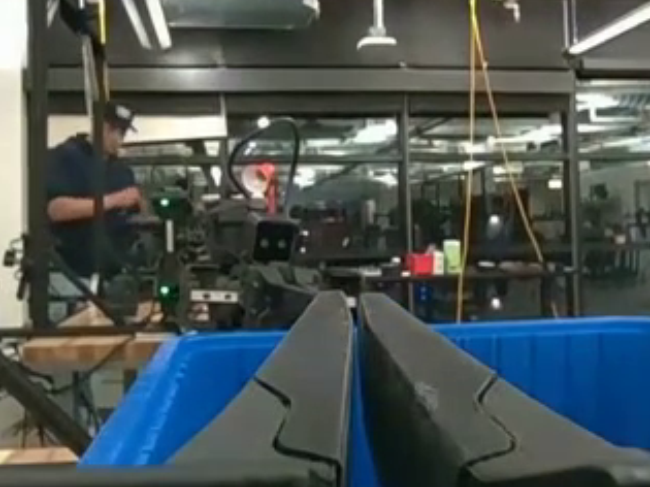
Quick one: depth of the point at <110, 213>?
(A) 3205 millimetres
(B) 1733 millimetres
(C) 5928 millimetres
A
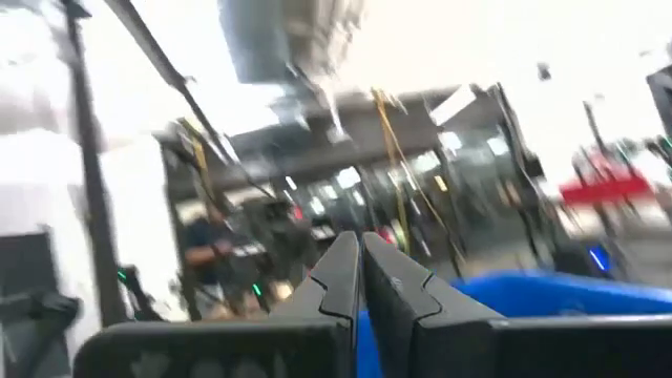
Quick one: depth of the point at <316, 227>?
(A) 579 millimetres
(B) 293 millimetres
A
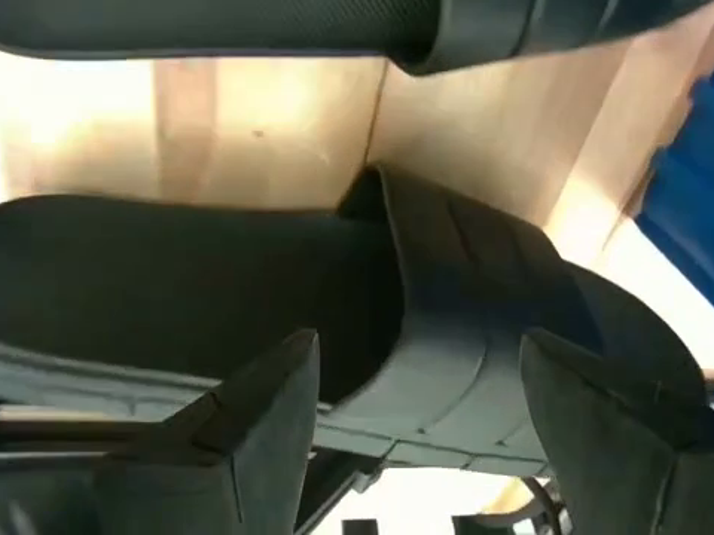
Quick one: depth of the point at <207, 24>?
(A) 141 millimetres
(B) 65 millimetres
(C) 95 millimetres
A
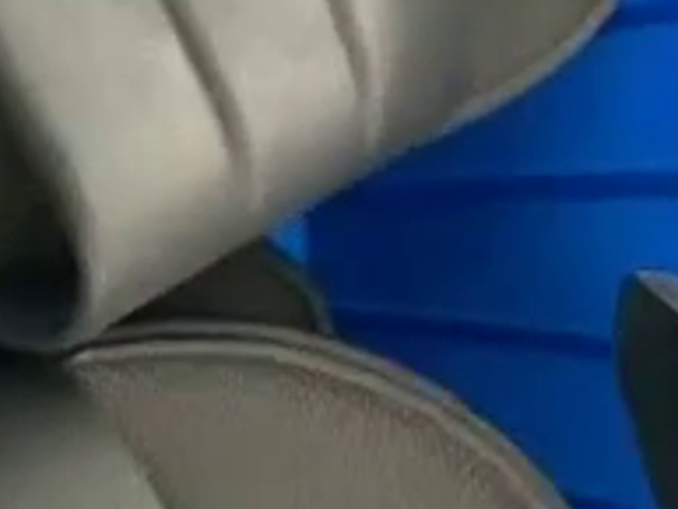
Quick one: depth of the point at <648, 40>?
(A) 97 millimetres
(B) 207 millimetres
B
